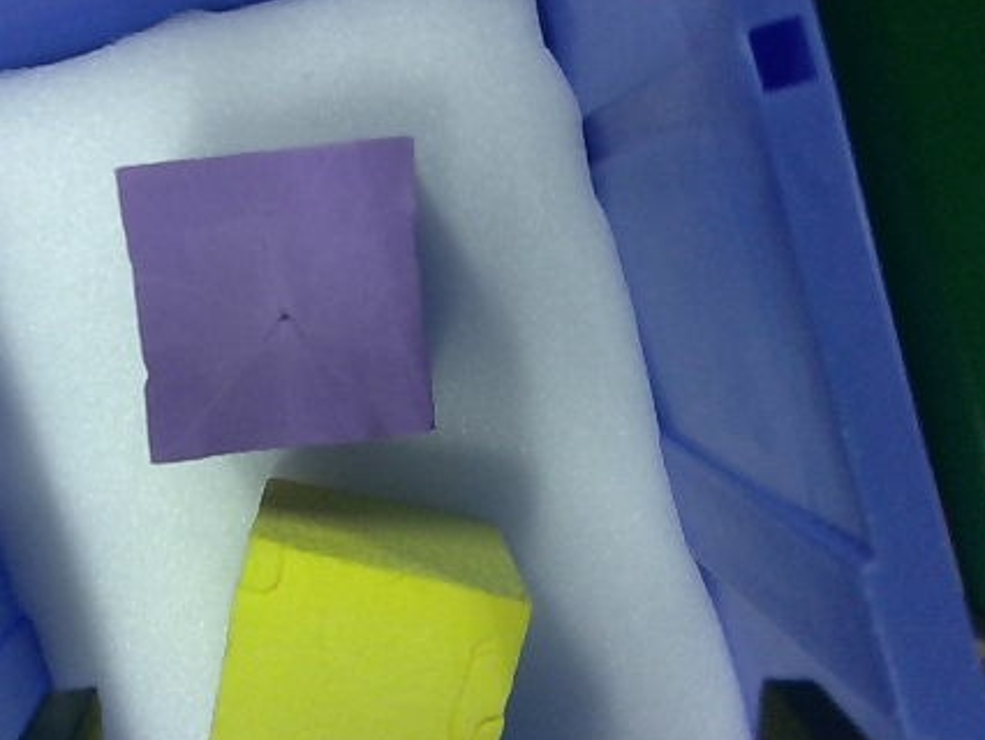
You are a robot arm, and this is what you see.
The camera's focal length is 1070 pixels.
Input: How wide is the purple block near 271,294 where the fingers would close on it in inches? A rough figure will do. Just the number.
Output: 2
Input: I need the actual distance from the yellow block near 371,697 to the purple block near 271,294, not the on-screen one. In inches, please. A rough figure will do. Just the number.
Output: 3
